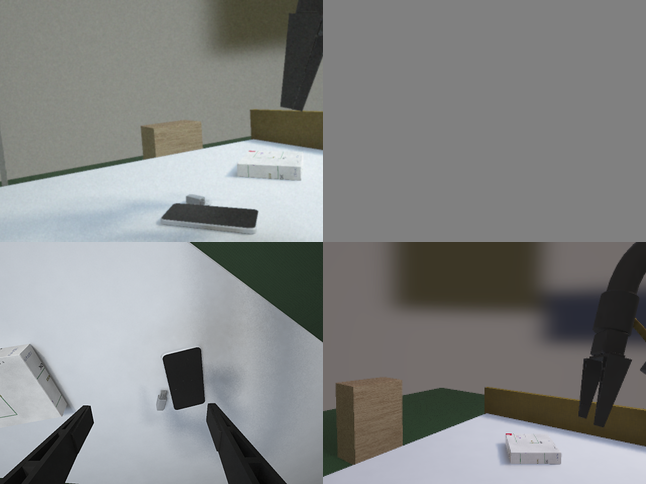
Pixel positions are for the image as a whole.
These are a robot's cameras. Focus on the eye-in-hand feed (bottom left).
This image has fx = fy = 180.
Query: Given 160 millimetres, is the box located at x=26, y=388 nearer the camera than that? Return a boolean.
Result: false
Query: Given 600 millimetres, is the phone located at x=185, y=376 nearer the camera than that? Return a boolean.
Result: true
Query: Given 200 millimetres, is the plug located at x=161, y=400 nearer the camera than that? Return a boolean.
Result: false
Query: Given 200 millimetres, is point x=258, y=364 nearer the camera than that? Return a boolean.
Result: false
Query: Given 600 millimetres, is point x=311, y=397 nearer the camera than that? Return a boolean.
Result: true
